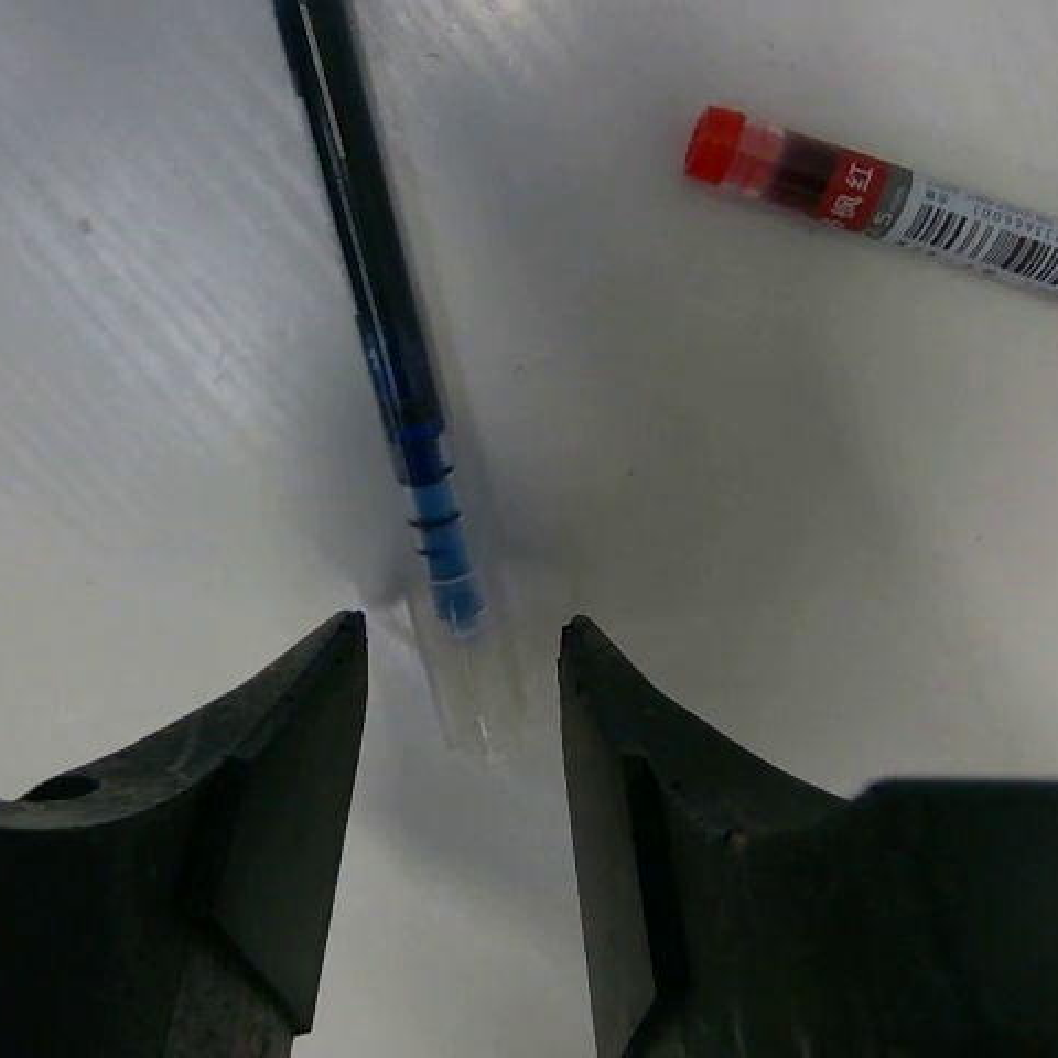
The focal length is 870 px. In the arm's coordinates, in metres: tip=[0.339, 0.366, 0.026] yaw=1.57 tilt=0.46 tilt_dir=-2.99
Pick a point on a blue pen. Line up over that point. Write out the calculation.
Blue pen: at (320, 34)
Going straight down, the gripper lands at: (460, 626)
Error right in the picture ~ -0.017 m
Error up in the picture ~ 0.091 m
Picture right, in the arm's axes = (cos(yaw), sin(yaw)) = (cos(1.57), sin(1.57)) = (0.001, 1.000)
Picture up, in the arm's axes = (-sin(yaw), cos(yaw)) = (-1.000, 0.001)
Move = error right * picture right + error up * picture up = -0.017 * (0.001, 1.000) + 0.091 * (-1.000, 0.001) = (-0.091, -0.017) m
Goal = tip + move = (0.339, 0.366) + (-0.091, -0.017) = (0.248, 0.349) m
Length of the move = sqrt((-0.091)**2 + (-0.017)**2) = 0.093 m
Lined up already (within 0.02 m)? 0.093 >= 0.02, so no
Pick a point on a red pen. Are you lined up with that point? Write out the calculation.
Red pen: at (867, 197)
Going straight down, the gripper lands at: (460, 626)
Error right in the picture ~ 0.056 m
Error up in the picture ~ 0.071 m
Picture right, in the arm's axes = (cos(yaw), sin(yaw)) = (cos(1.57), sin(1.57)) = (0.001, 1.000)
Picture up, in the arm's axes = (-sin(yaw), cos(yaw)) = (-1.000, 0.001)
Move = error right * picture right + error up * picture up = 0.056 * (0.001, 1.000) + 0.071 * (-1.000, 0.001) = (-0.071, 0.056) m
Goal = tip + move = (0.339, 0.366) + (-0.071, 0.056) = (0.268, 0.422) m
Length of the move = sqrt((-0.071)**2 + 0.056**2) = 0.090 m
Lined up (within 0.02 m)? 0.090 >= 0.02, so no
